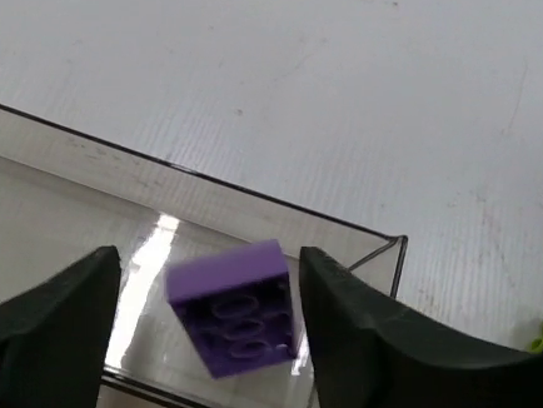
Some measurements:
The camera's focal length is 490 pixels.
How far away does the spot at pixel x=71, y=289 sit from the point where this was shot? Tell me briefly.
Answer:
Depth: 10.1 cm.
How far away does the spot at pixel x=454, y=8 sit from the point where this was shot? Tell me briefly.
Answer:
Depth: 30.8 cm.
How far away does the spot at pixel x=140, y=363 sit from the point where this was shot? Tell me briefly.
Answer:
Depth: 20.9 cm.
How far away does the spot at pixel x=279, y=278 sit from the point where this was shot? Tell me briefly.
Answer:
Depth: 12.2 cm.
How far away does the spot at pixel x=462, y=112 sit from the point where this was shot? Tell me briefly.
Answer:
Depth: 28.4 cm.
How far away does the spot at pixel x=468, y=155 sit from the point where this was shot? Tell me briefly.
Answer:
Depth: 27.5 cm.
